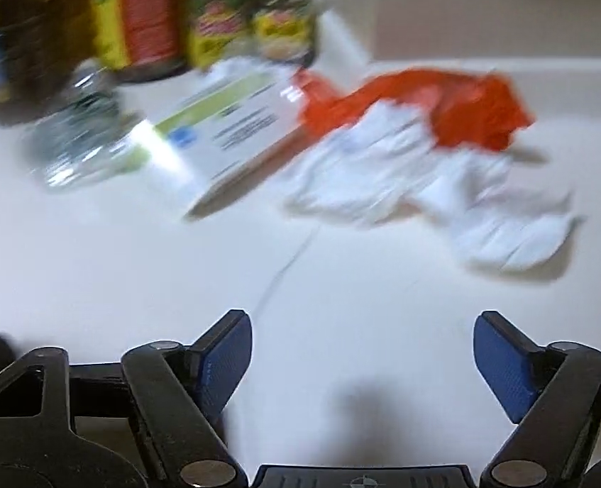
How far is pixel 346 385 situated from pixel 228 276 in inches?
3.90

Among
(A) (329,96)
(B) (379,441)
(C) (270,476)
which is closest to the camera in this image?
(C) (270,476)

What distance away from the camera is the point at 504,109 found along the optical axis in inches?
13.33

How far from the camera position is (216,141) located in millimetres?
359

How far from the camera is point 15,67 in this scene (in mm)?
451

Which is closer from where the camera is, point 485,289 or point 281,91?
point 485,289

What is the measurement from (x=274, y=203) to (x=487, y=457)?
0.22 m

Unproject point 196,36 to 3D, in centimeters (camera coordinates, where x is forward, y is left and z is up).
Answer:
(51.9, 11.2, 21.3)

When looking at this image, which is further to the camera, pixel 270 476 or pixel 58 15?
pixel 58 15

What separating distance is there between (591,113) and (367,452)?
15.47 inches

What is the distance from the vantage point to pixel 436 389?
0.23 metres

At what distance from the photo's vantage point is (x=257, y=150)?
37.0cm

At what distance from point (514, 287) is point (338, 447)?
13.9 cm

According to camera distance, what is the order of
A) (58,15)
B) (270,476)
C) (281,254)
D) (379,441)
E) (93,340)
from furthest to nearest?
(58,15), (281,254), (93,340), (379,441), (270,476)

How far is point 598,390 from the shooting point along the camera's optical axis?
0.07m

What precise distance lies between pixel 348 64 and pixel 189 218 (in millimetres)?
195

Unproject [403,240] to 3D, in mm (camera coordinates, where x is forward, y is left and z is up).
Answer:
(319, -62, 2)

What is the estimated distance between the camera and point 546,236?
0.27m

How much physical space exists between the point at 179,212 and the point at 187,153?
0.04 m

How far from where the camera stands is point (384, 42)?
1.278 feet

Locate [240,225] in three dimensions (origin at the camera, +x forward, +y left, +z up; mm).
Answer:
(340, 38, 12)

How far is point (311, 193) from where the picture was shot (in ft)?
1.07

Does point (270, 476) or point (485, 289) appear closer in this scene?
point (270, 476)
